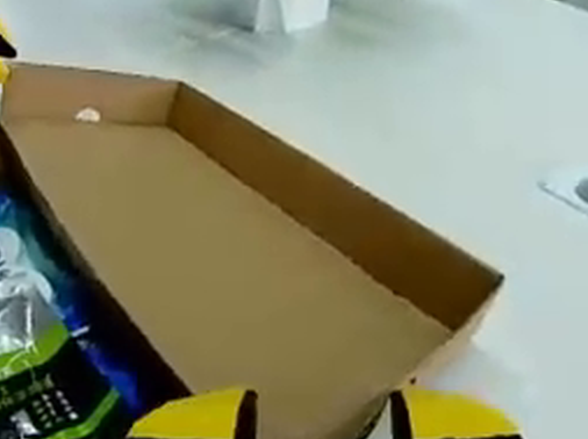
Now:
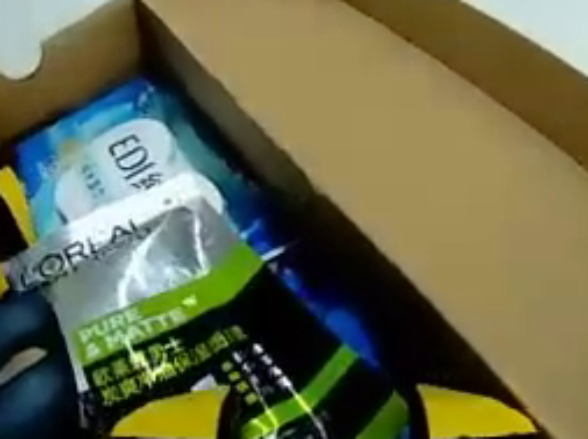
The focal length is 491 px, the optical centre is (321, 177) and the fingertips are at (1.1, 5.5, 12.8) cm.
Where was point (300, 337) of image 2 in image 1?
[88, 386]
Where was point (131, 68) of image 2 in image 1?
out of view
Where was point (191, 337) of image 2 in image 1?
[15, 385]
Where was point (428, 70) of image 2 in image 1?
[232, 189]
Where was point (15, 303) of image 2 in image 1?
out of view
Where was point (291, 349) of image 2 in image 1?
[81, 394]
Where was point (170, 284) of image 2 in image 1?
[5, 349]
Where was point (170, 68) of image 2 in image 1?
[24, 185]
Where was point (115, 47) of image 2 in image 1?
out of view
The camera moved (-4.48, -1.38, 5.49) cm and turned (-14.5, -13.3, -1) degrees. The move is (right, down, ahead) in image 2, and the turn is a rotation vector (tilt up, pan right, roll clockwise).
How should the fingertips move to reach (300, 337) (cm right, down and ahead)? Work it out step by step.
Same point in image 1: (88, 386)
Lens distortion: too large to triangulate
Depth ≈ 14.3 cm
Right of the camera ≈ -0.6 cm
Down from the camera ≈ 4.9 cm
From the fingertips = (right, down, depth) - fingertips = (-0.6, 4.9, 14.3) - (1.1, 5.5, 12.8) = (-1.7, -0.6, 1.5) cm
Between the fingers? no
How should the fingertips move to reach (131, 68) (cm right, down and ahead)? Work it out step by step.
Same point in image 1: out of view, so can't triangulate
Depth ≈ 27.5 cm
Right of the camera ≈ -11.4 cm
Down from the camera ≈ -6.6 cm
From the fingertips = (right, down, depth) - fingertips = (-11.4, -6.6, 27.5) - (1.1, 5.5, 12.8) = (-12.5, -12.1, 14.7) cm
Between the fingers? no
